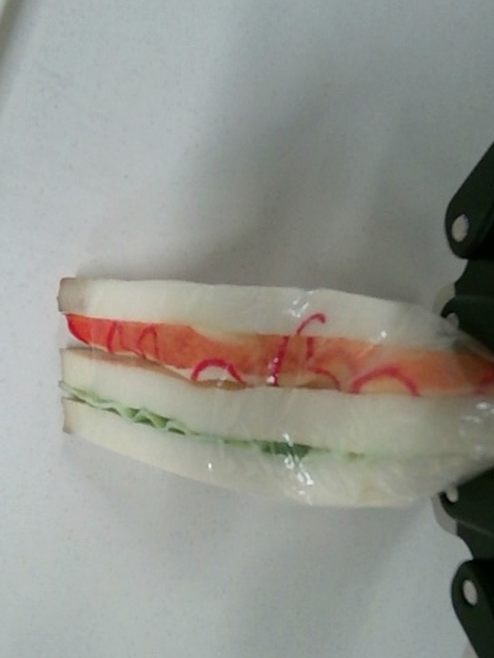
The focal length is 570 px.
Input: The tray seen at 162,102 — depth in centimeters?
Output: 18.9 centimeters
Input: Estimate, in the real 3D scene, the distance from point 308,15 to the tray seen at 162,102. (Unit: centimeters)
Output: 6.0 centimeters
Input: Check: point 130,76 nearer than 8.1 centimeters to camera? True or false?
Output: false
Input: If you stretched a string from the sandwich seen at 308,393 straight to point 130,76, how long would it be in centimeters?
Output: 12.6 centimeters
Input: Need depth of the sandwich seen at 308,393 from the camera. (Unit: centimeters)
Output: 12.2 centimeters
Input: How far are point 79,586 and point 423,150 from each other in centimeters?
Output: 20.1 centimeters
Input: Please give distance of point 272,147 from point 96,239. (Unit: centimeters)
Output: 6.8 centimeters
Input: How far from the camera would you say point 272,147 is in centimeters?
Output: 20.0 centimeters
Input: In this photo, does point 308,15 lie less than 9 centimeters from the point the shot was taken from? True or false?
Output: false
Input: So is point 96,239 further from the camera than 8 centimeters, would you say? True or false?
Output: true
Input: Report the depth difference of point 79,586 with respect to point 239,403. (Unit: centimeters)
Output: 6.0 centimeters
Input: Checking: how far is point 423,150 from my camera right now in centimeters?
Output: 21.6 centimeters
